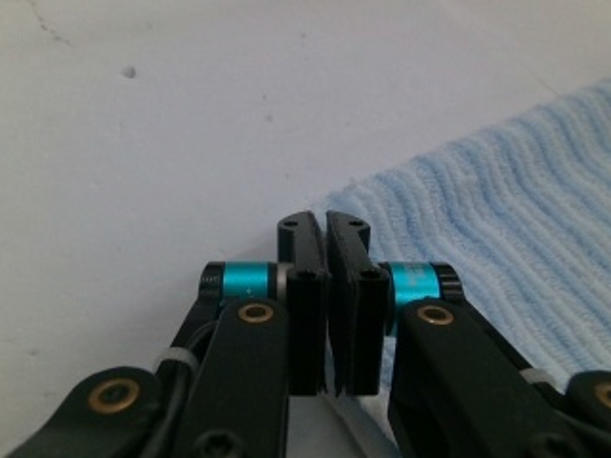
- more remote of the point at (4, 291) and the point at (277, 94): the point at (277, 94)
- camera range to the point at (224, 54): 0.18 metres
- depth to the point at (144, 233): 0.12 metres
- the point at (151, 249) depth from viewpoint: 0.12 metres
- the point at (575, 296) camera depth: 0.13 metres
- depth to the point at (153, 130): 0.15 metres
